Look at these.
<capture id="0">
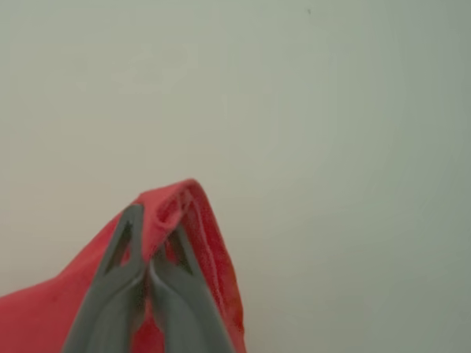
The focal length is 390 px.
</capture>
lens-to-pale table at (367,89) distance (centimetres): 25.6
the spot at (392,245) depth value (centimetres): 22.7
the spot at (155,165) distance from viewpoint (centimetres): 23.1
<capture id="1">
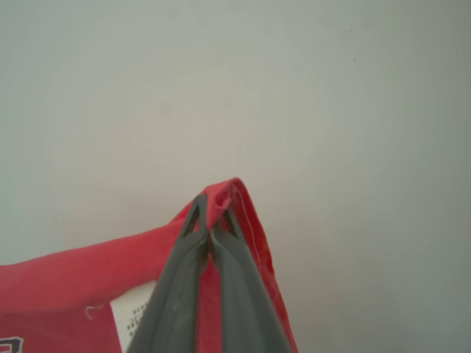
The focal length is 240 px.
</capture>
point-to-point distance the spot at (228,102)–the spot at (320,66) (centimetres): 10.9
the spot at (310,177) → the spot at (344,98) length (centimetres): 8.8
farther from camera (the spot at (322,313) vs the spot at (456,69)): spot at (322,313)
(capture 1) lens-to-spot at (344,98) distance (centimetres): 25.4
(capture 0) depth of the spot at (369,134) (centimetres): 25.0
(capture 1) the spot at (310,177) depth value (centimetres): 28.5
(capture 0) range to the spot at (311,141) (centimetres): 24.3
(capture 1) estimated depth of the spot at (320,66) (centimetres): 27.0
